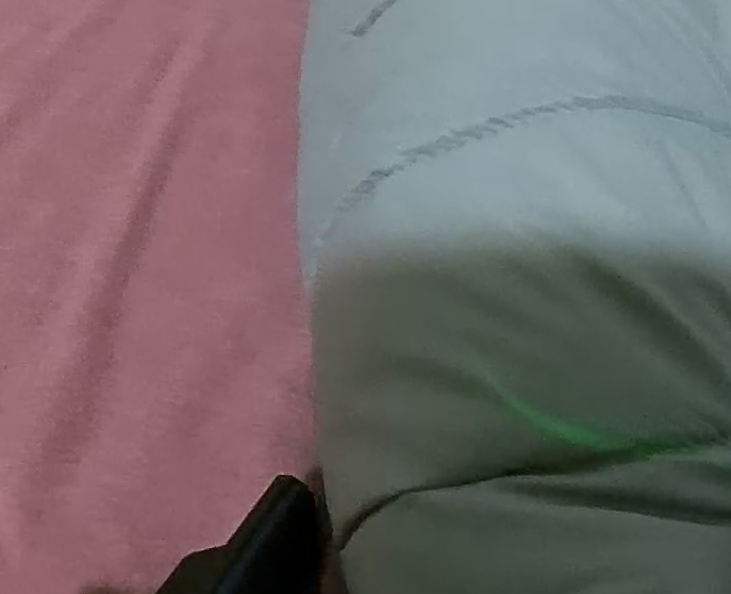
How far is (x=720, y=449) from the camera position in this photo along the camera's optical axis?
3.84 inches

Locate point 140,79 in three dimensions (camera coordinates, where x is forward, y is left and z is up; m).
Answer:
(0.192, 0.074, 0.066)

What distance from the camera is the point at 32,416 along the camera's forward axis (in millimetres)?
136

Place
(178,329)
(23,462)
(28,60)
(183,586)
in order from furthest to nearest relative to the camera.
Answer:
(28,60) → (178,329) → (23,462) → (183,586)

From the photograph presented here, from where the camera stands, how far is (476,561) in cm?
9.1

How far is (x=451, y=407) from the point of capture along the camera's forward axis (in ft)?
0.339

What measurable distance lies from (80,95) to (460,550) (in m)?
0.171

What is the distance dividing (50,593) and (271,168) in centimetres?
12.1

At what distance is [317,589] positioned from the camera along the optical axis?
0.126m

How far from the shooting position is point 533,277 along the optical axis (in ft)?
0.347

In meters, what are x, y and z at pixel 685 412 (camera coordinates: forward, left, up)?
(0.099, -0.052, -0.019)

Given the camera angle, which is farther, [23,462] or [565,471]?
[23,462]

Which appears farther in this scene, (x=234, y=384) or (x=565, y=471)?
(x=234, y=384)

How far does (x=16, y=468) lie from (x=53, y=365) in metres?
0.025

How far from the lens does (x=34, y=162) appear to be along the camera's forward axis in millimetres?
171

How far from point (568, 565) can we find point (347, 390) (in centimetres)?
4.9

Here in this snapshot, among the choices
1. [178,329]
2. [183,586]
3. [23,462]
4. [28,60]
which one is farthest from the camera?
[28,60]

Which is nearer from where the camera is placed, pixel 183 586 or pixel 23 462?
pixel 183 586

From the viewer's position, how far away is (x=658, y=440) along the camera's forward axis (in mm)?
97

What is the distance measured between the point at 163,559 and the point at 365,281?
0.071 metres

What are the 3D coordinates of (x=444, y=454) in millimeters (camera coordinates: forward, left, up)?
(100, -12, -24)

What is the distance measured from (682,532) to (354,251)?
2.99 inches

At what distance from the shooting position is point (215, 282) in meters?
0.160
